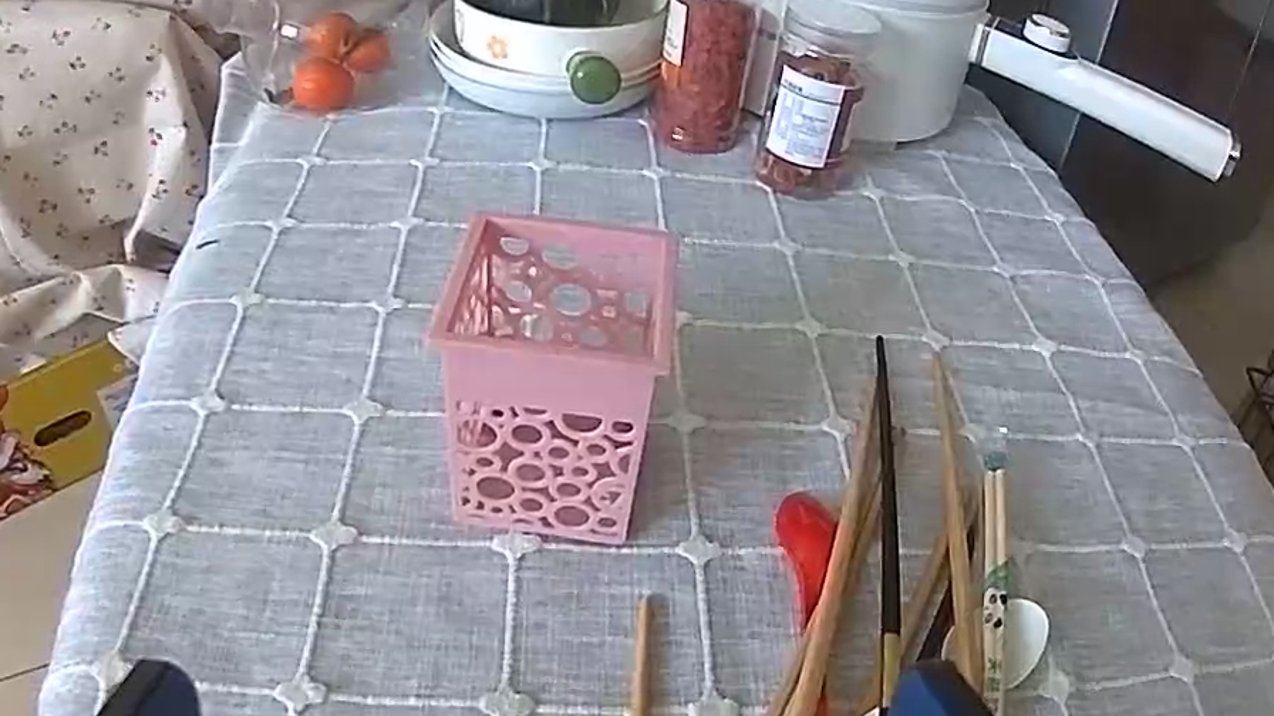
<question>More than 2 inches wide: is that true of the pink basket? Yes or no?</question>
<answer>yes</answer>
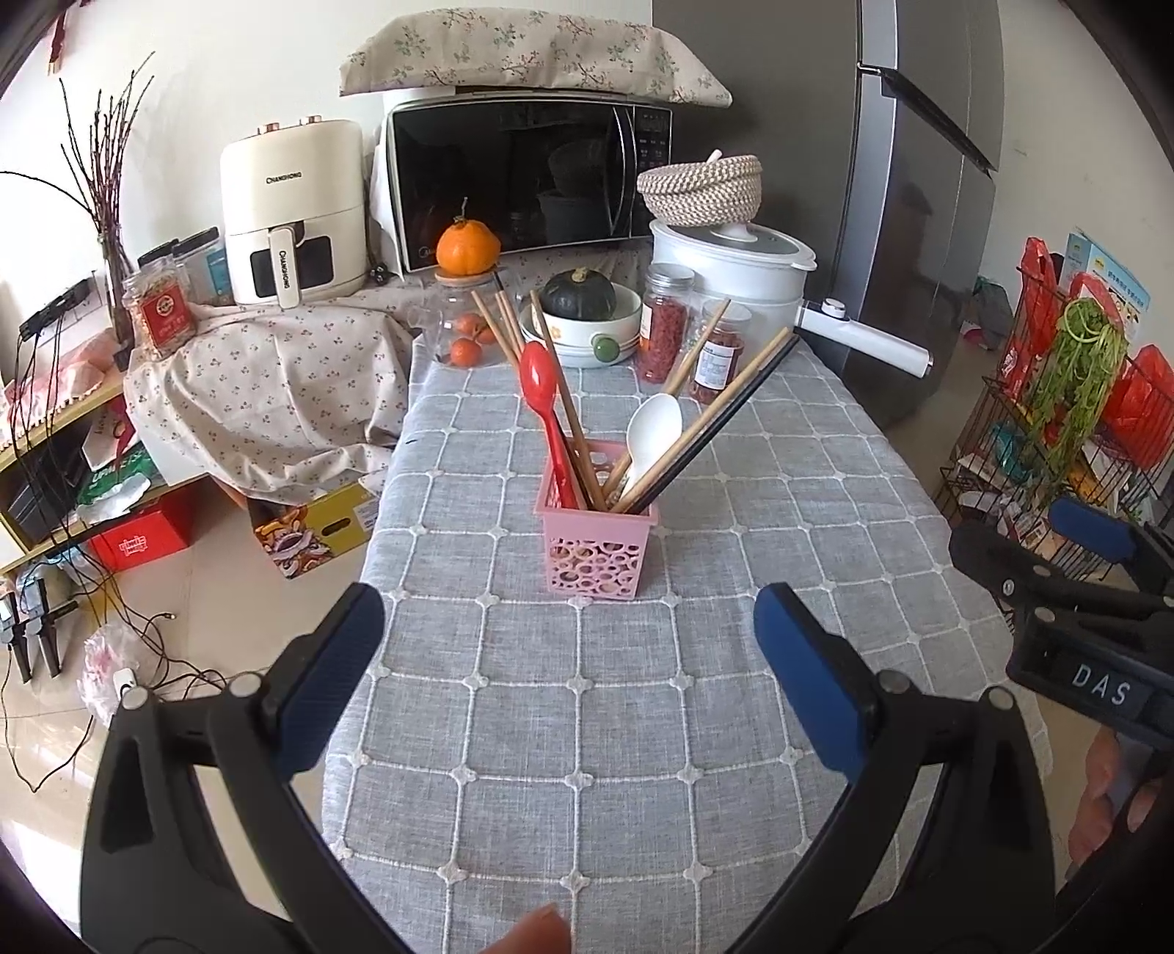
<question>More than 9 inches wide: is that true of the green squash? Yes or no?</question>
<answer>no</answer>
